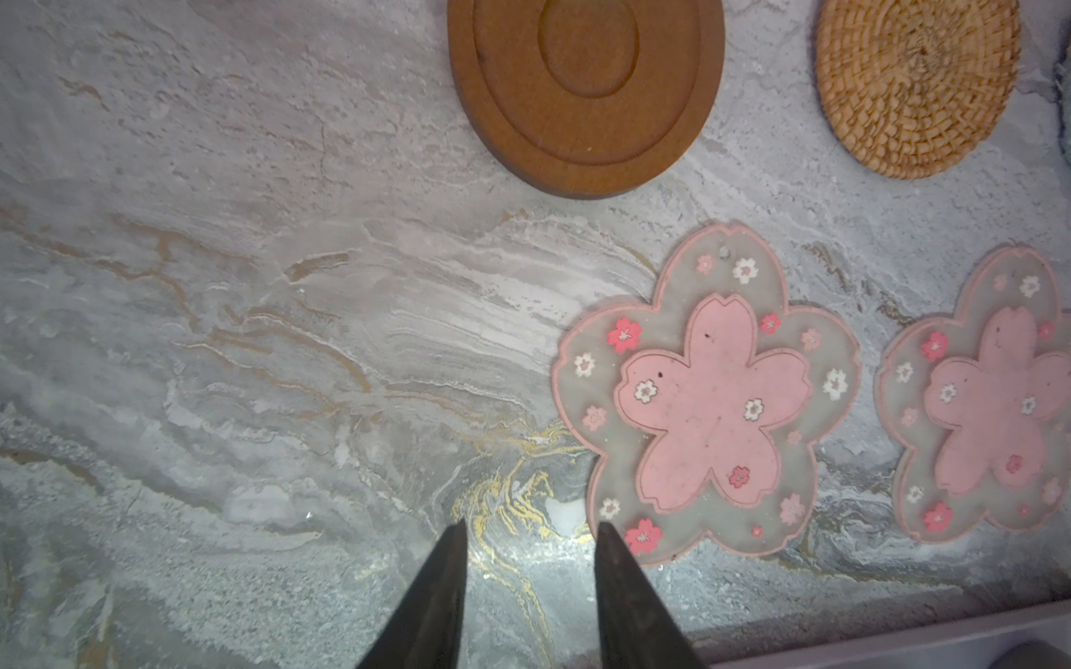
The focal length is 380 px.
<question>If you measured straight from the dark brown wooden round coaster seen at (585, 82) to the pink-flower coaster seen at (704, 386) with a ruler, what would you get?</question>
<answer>13.4 cm</answer>
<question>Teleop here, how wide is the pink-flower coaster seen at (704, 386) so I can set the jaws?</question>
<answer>14.6 cm</answer>
